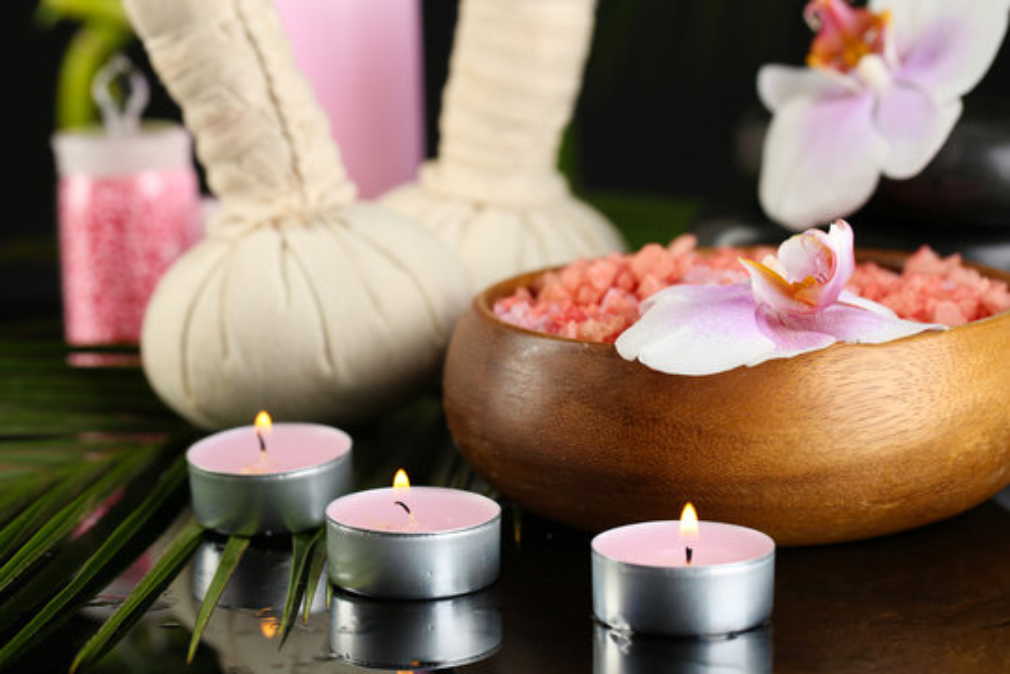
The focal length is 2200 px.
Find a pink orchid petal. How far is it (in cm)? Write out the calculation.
Location: (698, 332)
Opposite edges: (618, 337), (760, 328)
Size in pixels = sqrt((760 - 618)**2 + (337 - 328)**2) = 142 px
Physical size ~ 3.2 cm
Depth = focal length * physical size / size in pixels = 2200 * 3.2 / 142 = 49.6 cm
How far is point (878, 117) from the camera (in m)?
0.622
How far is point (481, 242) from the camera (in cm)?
67.7
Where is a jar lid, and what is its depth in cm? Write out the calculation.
Location: (122, 150)
Opposite edges: (55, 154), (191, 146)
Size in pixels = sqrt((191 - 55)**2 + (154 - 146)**2) = 136 px
Physical size ~ 4.6 cm
Depth = focal length * physical size / size in pixels = 2200 * 4.6 / 136 = 74.4 cm
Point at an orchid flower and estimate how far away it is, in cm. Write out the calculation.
Location: (765, 311)
Opposite edges: (616, 345), (941, 326)
Size in pixels = sqrt((941 - 616)**2 + (345 - 326)**2) = 326 px
Physical size ~ 7.2 cm
Depth = focal length * physical size / size in pixels = 2200 * 7.2 / 326 = 48.6 cm
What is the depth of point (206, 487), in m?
0.534
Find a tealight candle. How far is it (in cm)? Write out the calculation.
Location: (683, 577)
Opposite edges: (593, 577), (773, 577)
Size in pixels = 773 - 593 = 180 px
Physical size ~ 3.8 cm
Depth = focal length * physical size / size in pixels = 2200 * 3.8 / 180 = 46.4 cm
